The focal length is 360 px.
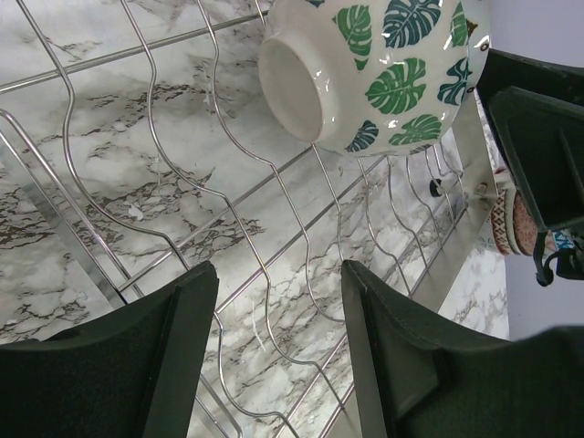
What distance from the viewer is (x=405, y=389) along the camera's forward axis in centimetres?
6.7

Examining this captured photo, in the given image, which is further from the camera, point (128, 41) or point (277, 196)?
point (277, 196)

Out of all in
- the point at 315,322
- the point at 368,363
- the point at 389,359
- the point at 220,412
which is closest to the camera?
the point at 389,359

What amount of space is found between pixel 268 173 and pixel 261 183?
0.011 m

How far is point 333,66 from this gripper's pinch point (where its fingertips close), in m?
0.088

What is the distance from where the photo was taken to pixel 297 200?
284mm

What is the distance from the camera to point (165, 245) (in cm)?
20.9

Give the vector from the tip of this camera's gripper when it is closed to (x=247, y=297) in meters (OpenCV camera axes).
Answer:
(-0.026, 0.033, 0.099)

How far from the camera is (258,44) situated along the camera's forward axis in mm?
260

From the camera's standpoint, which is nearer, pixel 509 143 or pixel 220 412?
pixel 509 143

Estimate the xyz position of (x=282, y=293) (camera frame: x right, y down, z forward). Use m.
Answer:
(-0.010, 0.052, 0.271)

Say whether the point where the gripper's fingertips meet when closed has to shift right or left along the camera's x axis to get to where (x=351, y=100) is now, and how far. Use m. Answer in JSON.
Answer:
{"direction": "right", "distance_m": 0.032}

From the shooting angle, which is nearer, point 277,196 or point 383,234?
point 277,196

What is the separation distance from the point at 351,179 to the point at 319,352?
0.156m

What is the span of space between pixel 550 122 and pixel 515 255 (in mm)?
574

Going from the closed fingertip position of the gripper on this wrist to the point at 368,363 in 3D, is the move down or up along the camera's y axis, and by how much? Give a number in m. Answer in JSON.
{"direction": "down", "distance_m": 0.020}

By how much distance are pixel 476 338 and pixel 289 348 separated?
221 mm

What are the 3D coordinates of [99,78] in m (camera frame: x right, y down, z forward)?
(-0.102, -0.076, 0.185)

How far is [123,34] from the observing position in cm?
19.4

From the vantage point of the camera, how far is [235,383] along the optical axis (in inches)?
9.45

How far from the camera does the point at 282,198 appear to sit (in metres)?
0.273

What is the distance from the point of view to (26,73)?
163 millimetres

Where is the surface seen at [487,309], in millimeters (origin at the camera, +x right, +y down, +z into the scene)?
(315, 141, 581)

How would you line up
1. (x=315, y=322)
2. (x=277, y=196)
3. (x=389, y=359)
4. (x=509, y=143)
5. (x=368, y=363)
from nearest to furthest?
(x=389, y=359), (x=368, y=363), (x=509, y=143), (x=277, y=196), (x=315, y=322)

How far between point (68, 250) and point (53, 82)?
81 millimetres

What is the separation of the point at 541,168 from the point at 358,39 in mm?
117

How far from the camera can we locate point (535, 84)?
0.205 m
